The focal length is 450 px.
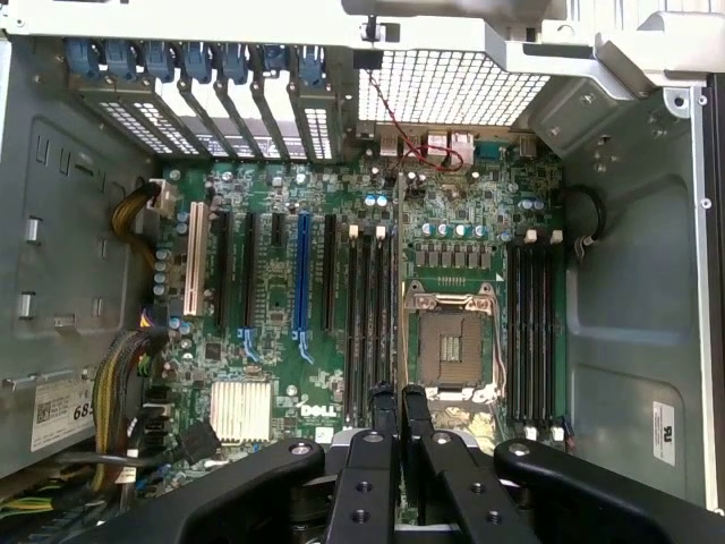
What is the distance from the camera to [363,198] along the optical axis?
13.94 inches

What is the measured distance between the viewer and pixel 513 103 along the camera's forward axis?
28.9cm

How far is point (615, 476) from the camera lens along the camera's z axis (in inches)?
3.53

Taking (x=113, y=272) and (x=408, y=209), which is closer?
(x=113, y=272)

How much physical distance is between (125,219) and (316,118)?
0.449 ft

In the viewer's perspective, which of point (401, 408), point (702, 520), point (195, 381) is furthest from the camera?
point (195, 381)

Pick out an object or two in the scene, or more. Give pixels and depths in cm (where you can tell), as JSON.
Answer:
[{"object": "ram", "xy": [399, 295]}, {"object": "green motherboard", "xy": [282, 340], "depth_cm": 34.3}, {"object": "open processor socket", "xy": [454, 340], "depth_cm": 34.4}]

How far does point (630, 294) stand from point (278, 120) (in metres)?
0.244

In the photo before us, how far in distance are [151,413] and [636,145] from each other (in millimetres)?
360

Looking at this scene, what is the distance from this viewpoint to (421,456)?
0.109 metres

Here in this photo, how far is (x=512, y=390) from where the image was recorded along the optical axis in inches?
13.36

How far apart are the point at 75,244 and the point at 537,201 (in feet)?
1.057

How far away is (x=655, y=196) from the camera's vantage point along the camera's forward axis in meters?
0.242

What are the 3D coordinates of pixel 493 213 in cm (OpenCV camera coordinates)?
(10.5, -5.0, 35.5)

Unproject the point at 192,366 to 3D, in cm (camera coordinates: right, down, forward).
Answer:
(-13.0, 6.9, 34.0)

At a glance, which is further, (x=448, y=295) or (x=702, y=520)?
(x=448, y=295)

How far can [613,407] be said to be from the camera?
28.3 centimetres

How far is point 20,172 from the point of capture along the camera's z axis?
215 mm
